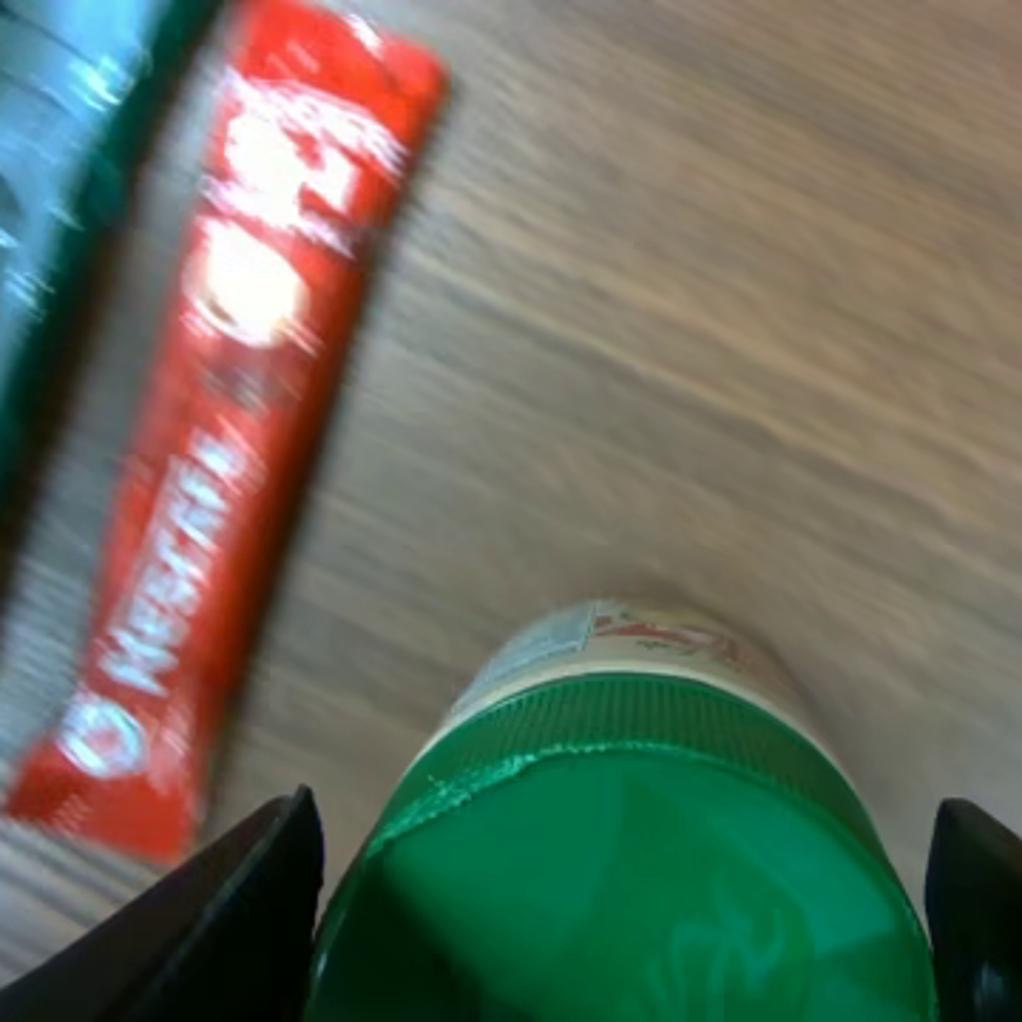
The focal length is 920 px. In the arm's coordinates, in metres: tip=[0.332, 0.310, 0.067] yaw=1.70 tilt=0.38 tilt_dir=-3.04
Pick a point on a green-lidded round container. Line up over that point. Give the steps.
Green-lidded round container: pixel (623, 867)
Spot straight below the gripper: (622, 846)
Error right in the picture ≈ 0.001 m
Error up in the picture ≈ 0.004 m
Picture right, in the arm's axes = (cos(yaw), sin(yaw)) = (cos(1.70), sin(1.70)) = (-0.129, 0.992)
Picture up, in the arm's axes = (-sin(yaw), cos(yaw)) = (-0.992, -0.129)
Move = error right × picture right + error up × picture up = 0.001 × (-0.129, 0.992) + 0.004 × (-0.992, -0.129) = (-0.004, 0.000) m
Target = tip + move = (0.332, 0.310) + (-0.004, 0.000) = (0.328, 0.310) m
Length of the move = √((-0.004)² + 0.000²) = 0.004 m
Lined up before moving (within 0.02 m)? 0.004 < 0.02, so yes
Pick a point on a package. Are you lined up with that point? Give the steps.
Package: pixel (18, 103)
Spot straight below the gripper: (622, 846)
Error right in the picture ≈ -0.102 m
Error up in the picture ≈ 0.100 m
Picture right, in the arm's axes = (cos(yaw), sin(yaw)) = (cos(1.70), sin(1.70)) = (-0.129, 0.992)
Picture up, in the arm's axes = (-sin(yaw), cos(yaw)) = (-0.992, -0.129)
Move = error right × picture right + error up × picture up = -0.102 × (-0.129, 0.992) + 0.100 × (-0.992, -0.129) = (-0.086, -0.114) m
Target = tip + move = (0.332, 0.310) + (-0.086, -0.114) = (0.246, 0.196) m
Length of the move = √((-0.086)² + (-0.114)²) = 0.143 m
Lined up (within 0.02 m)? 0.143 ≥ 0.02, so no
